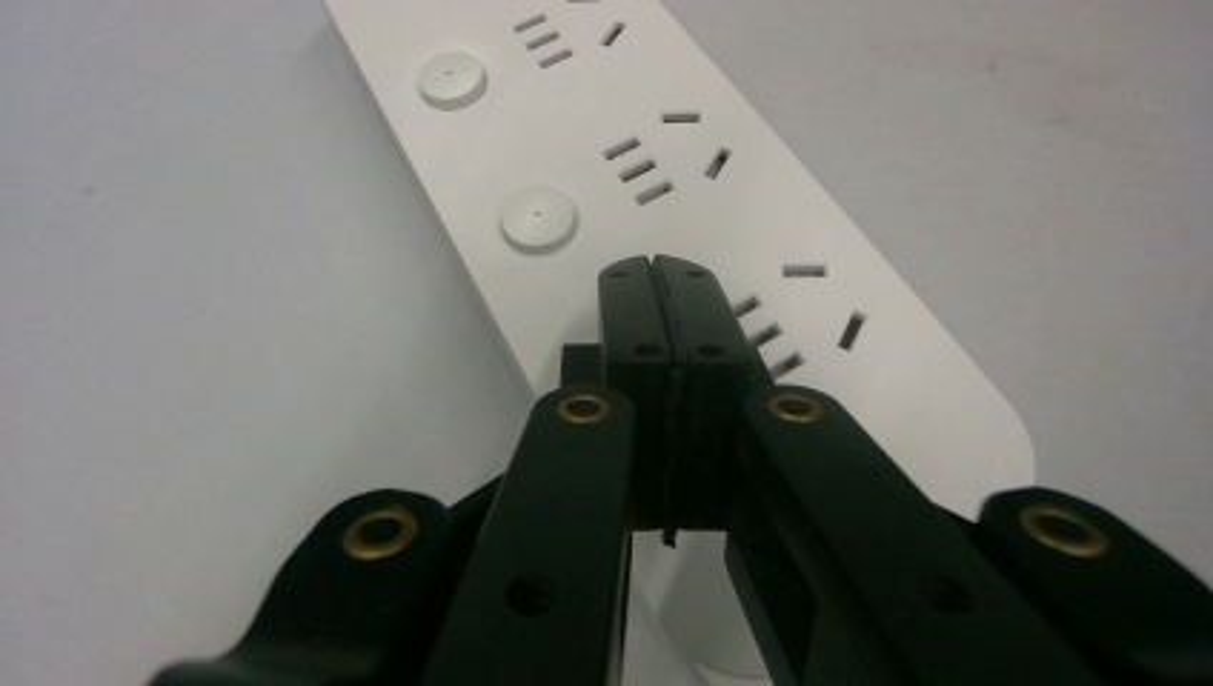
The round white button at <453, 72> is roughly 1.4 cm across.
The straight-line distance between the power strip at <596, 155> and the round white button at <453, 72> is 3.9 cm.
